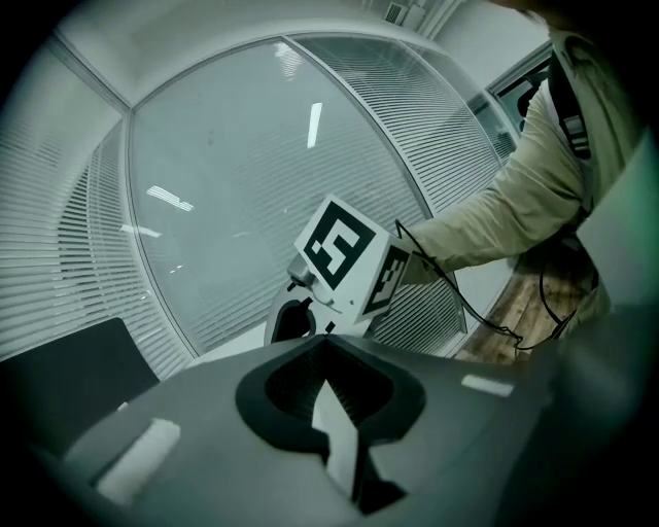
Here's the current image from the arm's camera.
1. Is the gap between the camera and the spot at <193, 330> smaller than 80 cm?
Yes
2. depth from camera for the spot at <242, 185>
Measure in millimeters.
457 mm
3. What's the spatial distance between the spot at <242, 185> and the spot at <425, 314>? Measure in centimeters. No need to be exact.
86 cm
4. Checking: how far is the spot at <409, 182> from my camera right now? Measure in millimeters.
574 mm
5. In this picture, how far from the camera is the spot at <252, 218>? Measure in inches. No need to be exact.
19 in
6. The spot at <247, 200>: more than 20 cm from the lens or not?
Yes
